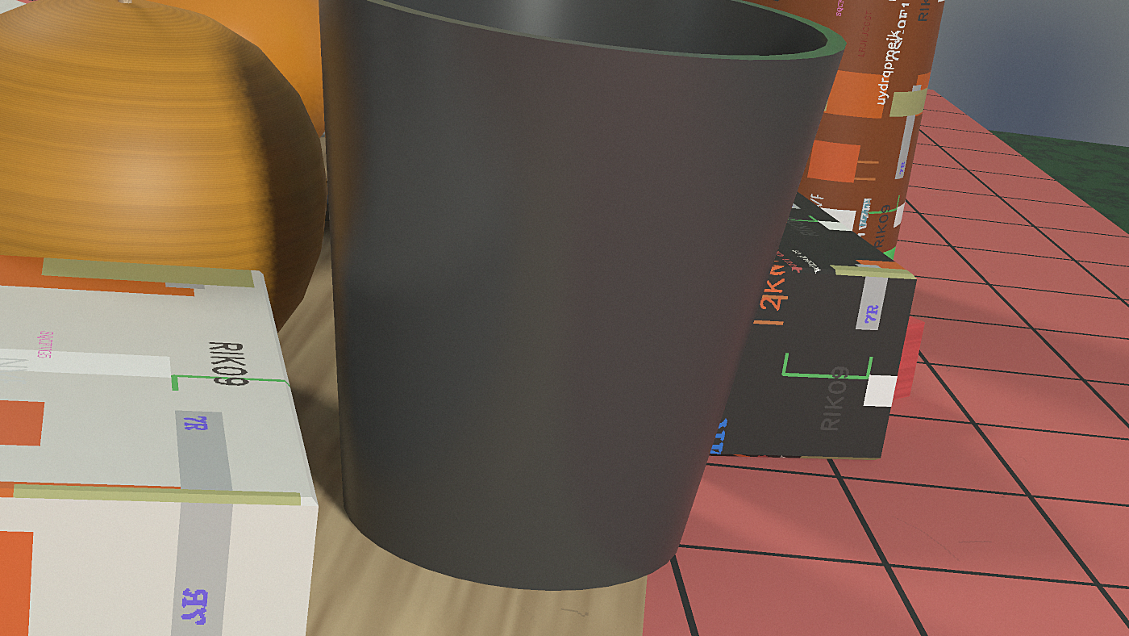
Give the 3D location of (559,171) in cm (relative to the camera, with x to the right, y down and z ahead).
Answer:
(-0.1, -2.1, 25.9)

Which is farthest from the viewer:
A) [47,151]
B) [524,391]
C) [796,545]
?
[796,545]

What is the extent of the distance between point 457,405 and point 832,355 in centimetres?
10.4

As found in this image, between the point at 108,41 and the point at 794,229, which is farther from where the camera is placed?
the point at 794,229

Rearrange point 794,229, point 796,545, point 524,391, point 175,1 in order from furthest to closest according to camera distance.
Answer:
1. point 175,1
2. point 794,229
3. point 796,545
4. point 524,391

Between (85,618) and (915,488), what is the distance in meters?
0.19

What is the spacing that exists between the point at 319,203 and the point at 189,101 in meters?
0.04

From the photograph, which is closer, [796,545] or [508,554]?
[508,554]

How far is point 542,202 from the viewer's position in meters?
0.26

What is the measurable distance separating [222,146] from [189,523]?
4.27 inches

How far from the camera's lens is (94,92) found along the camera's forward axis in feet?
1.00

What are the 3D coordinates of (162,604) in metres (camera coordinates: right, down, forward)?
(-0.049, 0.035, 0.221)

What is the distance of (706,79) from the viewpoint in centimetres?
25.7

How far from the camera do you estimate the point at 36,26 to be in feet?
1.03

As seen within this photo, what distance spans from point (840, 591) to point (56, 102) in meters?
0.15

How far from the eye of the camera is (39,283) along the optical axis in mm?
284

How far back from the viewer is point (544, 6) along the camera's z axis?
330 millimetres

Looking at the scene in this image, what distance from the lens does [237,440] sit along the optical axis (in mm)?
235

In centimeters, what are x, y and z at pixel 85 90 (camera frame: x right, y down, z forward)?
(-8.1, -3.8, 30.4)

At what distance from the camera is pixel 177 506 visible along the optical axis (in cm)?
21.7

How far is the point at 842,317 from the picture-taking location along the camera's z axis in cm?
35.3

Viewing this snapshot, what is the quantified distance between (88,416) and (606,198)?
7.9 centimetres

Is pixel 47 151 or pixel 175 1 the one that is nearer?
pixel 47 151
